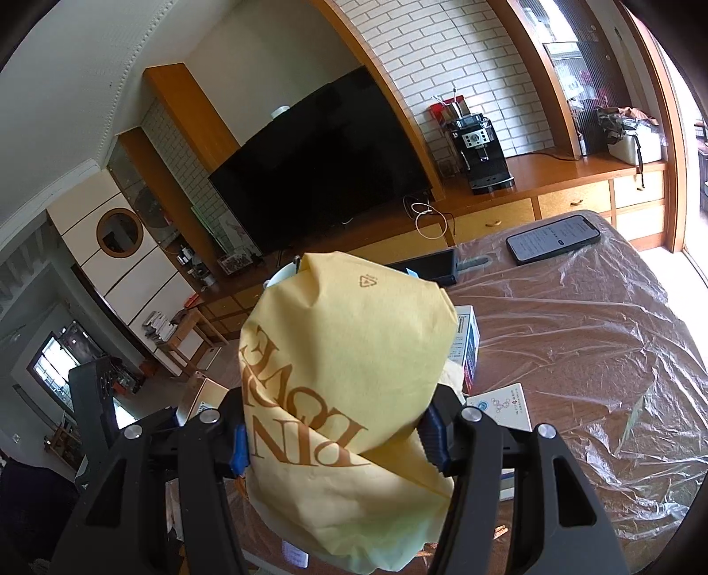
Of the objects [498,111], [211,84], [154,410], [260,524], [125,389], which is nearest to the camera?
[260,524]

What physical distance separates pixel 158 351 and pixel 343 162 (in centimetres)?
236.3

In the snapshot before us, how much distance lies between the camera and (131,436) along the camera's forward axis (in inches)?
2.21

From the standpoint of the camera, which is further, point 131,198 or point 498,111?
point 131,198

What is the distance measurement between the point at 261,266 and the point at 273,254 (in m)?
0.155

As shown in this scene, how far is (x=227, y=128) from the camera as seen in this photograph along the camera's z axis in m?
1.636

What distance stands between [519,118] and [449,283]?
5.103 feet

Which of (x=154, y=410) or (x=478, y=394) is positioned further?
(x=154, y=410)

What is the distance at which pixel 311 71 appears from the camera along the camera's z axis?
1248 mm

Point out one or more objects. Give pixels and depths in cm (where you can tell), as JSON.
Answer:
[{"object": "white card", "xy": [502, 409], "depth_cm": 17.0}, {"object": "lit phone", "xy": [553, 239], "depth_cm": 27.3}, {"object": "plastic-covered worktop", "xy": [575, 336]}, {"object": "crumpled yellow paper bag", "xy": [345, 381], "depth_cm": 7.6}]

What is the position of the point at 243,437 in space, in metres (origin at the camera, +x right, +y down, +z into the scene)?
(-0.030, 0.044, 0.074)

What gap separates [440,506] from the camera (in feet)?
0.235

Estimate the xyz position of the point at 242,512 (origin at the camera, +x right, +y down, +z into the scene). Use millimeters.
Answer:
(-108, 235, 217)

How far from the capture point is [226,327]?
2440mm

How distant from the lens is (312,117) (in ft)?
3.792

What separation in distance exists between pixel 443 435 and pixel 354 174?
1446mm

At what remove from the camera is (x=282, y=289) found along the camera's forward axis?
89 millimetres

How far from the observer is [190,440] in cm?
6.2
